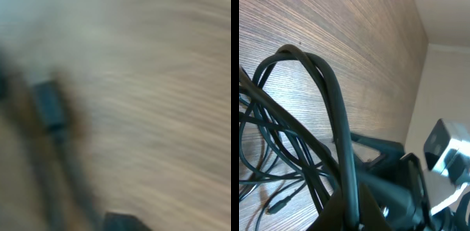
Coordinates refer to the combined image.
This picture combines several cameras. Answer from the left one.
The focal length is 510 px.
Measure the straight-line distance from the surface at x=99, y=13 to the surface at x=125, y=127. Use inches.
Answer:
1.8
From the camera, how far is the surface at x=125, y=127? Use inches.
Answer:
7.3
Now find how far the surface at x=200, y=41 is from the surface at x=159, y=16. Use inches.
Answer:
0.7
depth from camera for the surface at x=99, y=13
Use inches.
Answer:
7.7
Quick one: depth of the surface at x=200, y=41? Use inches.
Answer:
7.4
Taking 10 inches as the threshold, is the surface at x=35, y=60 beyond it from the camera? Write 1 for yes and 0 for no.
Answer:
0
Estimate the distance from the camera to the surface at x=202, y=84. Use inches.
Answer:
7.3
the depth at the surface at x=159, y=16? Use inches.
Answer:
7.5
